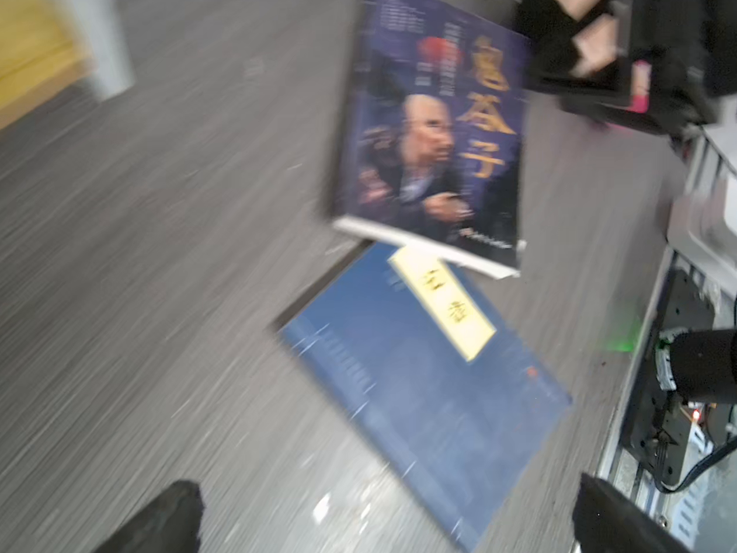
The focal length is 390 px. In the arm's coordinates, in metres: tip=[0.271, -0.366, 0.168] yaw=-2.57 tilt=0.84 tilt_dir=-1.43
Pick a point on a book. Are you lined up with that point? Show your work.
Book: pixel (404, 341)
Going straight down, the gripper lands at: (274, 444)
Error right in the picture ≈ 0.081 m
Error up in the picture ≈ 0.059 m
Picture right, in the arm's axes = (cos(yaw), sin(yaw)) = (cos(-2.57), sin(-2.57)) = (-0.841, -0.541)
Picture up, in the arm's axes = (-sin(yaw), cos(yaw)) = (0.541, -0.841)
Move = error right · picture right + error up · picture up = 0.081 · (-0.841, -0.541) + 0.059 · (0.541, -0.841) = (-0.036, -0.093) m
Goal = tip + move = (0.271, -0.366) + (-0.036, -0.093) = (0.235, -0.459) m
Length of the move = √((-0.036)² + (-0.093)²) = 0.100 m
Lined up (within 0.02 m)? 0.100 ≥ 0.02, so no
